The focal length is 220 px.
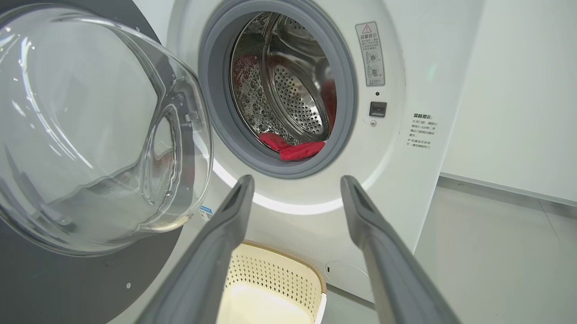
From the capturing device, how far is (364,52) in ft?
0.92

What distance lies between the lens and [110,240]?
22.5 cm

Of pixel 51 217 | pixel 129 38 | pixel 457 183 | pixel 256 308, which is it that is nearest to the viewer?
pixel 51 217

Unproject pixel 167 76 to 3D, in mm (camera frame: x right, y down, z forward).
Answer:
(-155, -108, 286)

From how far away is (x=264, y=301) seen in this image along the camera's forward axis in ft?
1.67

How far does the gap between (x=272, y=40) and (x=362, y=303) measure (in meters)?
0.76

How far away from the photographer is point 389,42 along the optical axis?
26.1cm

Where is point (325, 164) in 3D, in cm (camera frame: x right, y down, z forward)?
(6.6, 0.8, 38.1)

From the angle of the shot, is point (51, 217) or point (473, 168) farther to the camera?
point (473, 168)

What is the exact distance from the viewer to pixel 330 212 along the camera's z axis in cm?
40.6

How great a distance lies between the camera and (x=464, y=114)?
70.2 cm

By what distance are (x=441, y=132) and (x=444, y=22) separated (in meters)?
0.12

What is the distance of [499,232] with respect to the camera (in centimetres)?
65.3

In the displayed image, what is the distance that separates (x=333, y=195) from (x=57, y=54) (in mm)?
396

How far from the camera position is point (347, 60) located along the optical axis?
29.3 cm

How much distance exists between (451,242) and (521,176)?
34.8cm

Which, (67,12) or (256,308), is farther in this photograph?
(256,308)

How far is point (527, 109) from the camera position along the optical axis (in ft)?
2.01

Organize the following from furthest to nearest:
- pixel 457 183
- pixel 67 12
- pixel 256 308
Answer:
pixel 457 183
pixel 256 308
pixel 67 12

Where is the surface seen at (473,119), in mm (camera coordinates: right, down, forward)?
(597, -128, 696)

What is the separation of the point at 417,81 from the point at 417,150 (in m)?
0.09

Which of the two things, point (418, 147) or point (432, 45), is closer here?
point (432, 45)

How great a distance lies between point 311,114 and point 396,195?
0.47 meters
